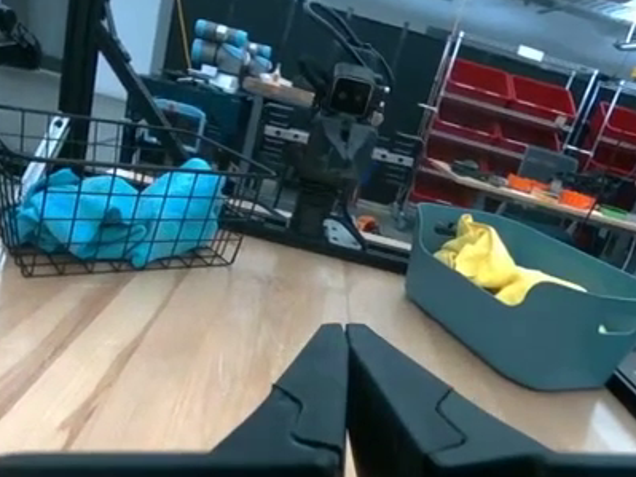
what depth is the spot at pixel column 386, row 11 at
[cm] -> 443 cm.
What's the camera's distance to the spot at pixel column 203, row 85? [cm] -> 252 cm.
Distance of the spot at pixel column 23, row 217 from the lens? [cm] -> 50 cm.
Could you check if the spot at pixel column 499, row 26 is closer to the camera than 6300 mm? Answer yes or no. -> Yes.
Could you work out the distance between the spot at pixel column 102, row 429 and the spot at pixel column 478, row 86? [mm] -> 4249 mm.
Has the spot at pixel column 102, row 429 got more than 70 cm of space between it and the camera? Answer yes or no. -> No.
